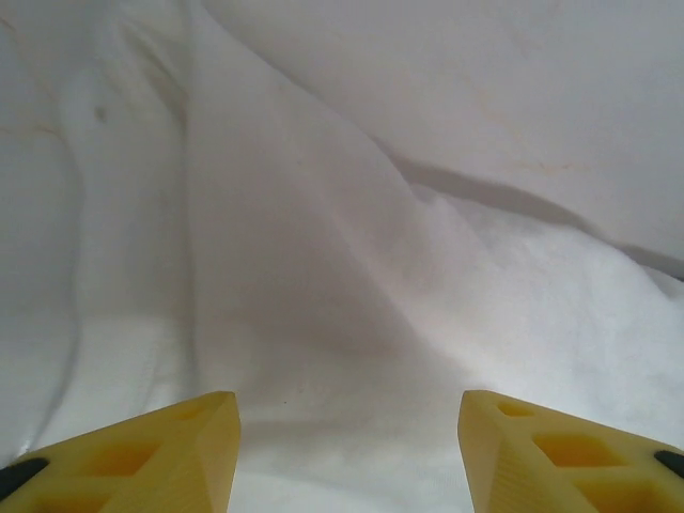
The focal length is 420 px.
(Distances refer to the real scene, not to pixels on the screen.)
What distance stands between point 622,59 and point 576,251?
90 mm

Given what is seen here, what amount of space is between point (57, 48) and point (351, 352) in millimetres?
119

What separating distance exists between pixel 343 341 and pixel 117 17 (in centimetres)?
11.4

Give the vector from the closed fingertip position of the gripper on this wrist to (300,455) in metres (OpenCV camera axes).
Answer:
(-0.014, 0.023, 0.028)

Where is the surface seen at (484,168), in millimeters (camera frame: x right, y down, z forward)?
(55, -34, 162)

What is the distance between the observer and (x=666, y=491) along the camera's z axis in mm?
55

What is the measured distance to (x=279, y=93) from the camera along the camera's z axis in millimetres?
130

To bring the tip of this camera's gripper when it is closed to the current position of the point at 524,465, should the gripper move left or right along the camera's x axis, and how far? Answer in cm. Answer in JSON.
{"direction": "right", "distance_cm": 2.5}

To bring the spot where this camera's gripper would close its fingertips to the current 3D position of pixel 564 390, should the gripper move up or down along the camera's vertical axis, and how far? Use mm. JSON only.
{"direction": "down", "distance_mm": 21}

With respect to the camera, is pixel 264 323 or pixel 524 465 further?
pixel 264 323

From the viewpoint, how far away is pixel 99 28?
116mm

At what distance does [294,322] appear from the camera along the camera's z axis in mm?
126

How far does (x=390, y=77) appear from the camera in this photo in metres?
0.147

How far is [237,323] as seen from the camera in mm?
123

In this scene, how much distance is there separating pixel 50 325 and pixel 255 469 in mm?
71

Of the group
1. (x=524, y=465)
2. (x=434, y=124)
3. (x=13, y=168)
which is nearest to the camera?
(x=524, y=465)

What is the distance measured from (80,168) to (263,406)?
8.4 cm

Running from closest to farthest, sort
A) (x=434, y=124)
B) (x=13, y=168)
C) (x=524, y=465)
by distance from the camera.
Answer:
(x=524, y=465)
(x=13, y=168)
(x=434, y=124)

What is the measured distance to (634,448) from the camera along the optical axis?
6.5cm

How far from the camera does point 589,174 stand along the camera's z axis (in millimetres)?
181

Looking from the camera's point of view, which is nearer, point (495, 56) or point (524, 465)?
point (524, 465)

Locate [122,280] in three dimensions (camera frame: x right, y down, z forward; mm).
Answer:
(-64, 7, 122)

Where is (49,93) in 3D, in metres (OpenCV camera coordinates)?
(-0.080, -0.044, 0.113)

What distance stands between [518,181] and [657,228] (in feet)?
0.282

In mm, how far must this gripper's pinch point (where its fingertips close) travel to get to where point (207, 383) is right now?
47

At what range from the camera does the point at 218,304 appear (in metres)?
0.123

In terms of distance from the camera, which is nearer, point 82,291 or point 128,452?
point 128,452
